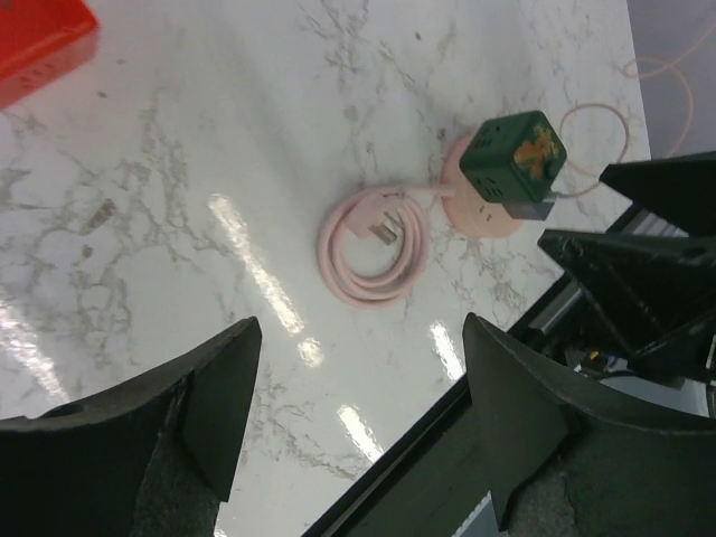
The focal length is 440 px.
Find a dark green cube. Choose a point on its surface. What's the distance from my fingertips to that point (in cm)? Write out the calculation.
Where the fingertips would meet: pixel (359, 325), depth ≈ 14.9 cm
Dark green cube: pixel (512, 159), depth ≈ 32.7 cm
Ahead = object depth - fingertip depth = 32.7 - 14.9 = 17.8 cm
Right of the fingertips ≈ 11.3 cm
Down from the fingertips ≈ -10.1 cm
Distance = √(ahead² + right² + down²) = √(17.8² + 11.3² + (-10.1)²) = 23.4 cm
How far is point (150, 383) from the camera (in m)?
0.089
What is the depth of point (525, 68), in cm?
44.8
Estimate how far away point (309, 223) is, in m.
0.337
